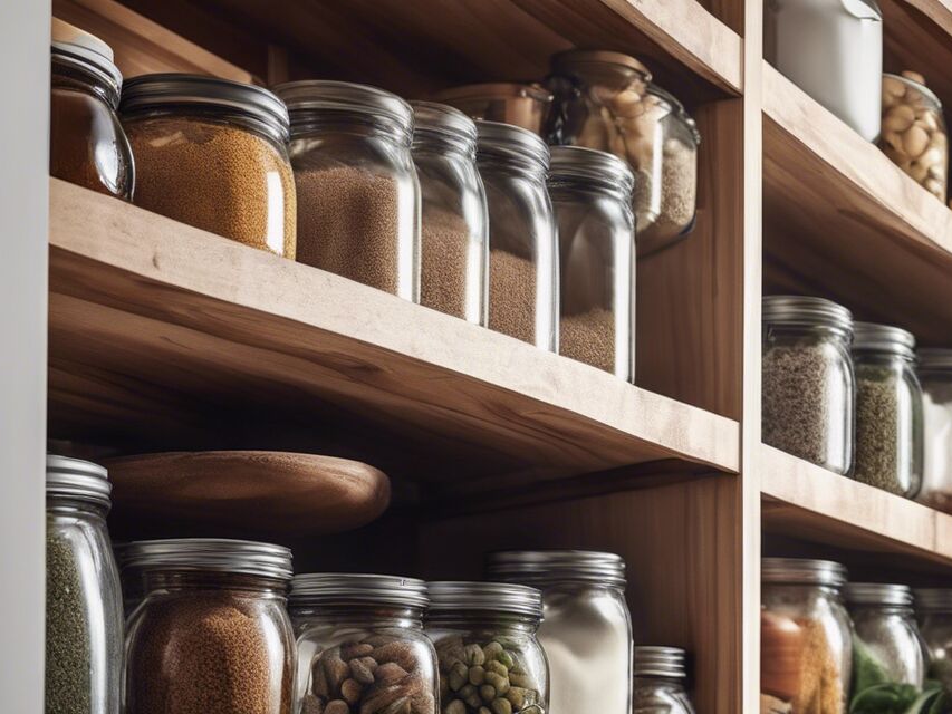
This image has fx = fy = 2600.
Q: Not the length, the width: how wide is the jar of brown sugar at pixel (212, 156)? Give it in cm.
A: 9
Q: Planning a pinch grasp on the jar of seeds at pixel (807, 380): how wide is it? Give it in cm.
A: 6
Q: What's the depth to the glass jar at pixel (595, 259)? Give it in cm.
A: 161
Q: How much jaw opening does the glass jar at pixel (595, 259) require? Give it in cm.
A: 5
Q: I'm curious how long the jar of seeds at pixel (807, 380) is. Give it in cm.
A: 12
